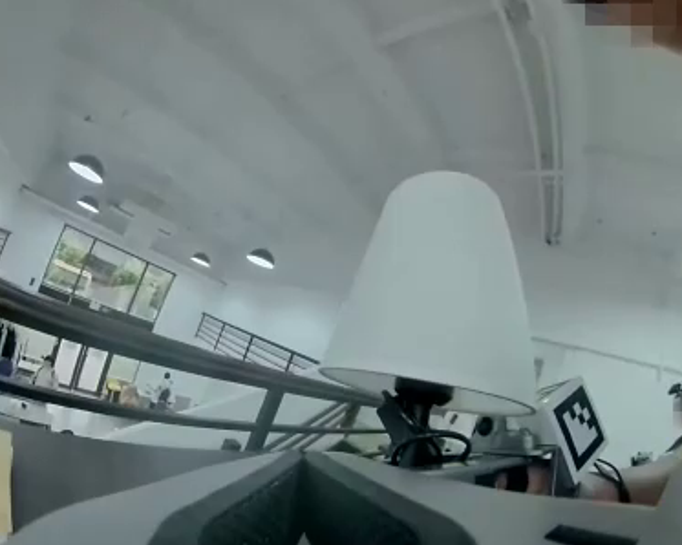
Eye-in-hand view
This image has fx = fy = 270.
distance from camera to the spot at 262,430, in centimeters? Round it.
92 centimeters
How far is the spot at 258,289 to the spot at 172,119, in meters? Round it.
3.99 meters
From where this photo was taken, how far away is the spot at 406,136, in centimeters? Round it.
308 centimeters
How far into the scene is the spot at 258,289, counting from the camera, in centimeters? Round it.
631 centimeters
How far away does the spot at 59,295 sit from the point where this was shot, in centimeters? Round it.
462 centimeters
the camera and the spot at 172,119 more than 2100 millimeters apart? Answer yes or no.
Yes
